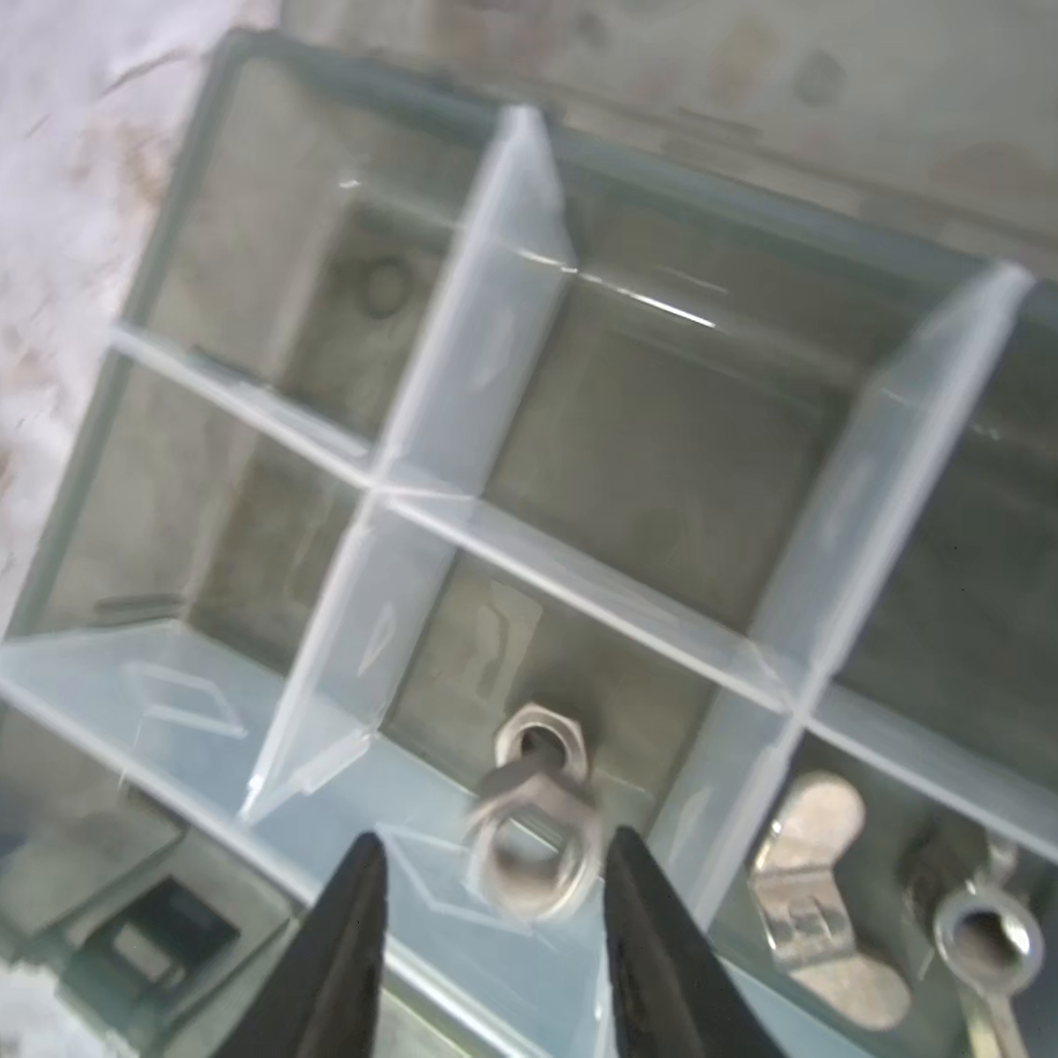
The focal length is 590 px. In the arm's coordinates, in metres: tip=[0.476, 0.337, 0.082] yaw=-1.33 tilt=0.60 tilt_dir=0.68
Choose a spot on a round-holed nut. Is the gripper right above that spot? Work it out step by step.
Round-holed nut: at (987, 944)
Spot straight below the gripper: (545, 787)
Offset right in the picture ≈ 0.082 m
Offset up in the picture ≈ -0.021 m
Picture right, in the arm's axes = (cos(yaw), sin(yaw)) = (cos(-1.33), sin(-1.33)) = (0.238, -0.971)
Picture up, in the arm's axes = (-sin(yaw), cos(yaw)) = (0.971, 0.238)
Move = offset right · picture right + offset up · picture up = 0.082 · (0.238, -0.971) + (-0.021) · (0.971, 0.238) = (-0.001, -0.085) m
Target = tip + move = (0.476, 0.337) + (-0.001, -0.085) = (0.475, 0.252) m
Length of the move = √((-0.001)² + (-0.085)²) = 0.085 m
Lined up (within 0.02 m)? 0.085 ≥ 0.02, so no
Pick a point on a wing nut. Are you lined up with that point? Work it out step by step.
Wing nut: at (816, 879)
Spot straight below the gripper: (545, 787)
Offset right in the picture ≈ 0.053 m
Offset up in the picture ≈ -0.013 m
Picture right, in the arm's axes = (cos(yaw), sin(yaw)) = (cos(-1.33), sin(-1.33)) = (0.238, -0.971)
Picture up, in the arm's axes = (-sin(yaw), cos(yaw)) = (0.971, 0.238)
Move = offset right · picture right + offset up · picture up = 0.053 · (0.238, -0.971) + (-0.013) · (0.971, 0.238) = (0.000, -0.055) m
Target = tip + move = (0.476, 0.337) + (0.000, -0.055) = (0.476, 0.282) m
Length of the move = √(0.000² + (-0.055)²) = 0.055 m
Lined up (within 0.02 m)? 0.055 ≥ 0.02, so no
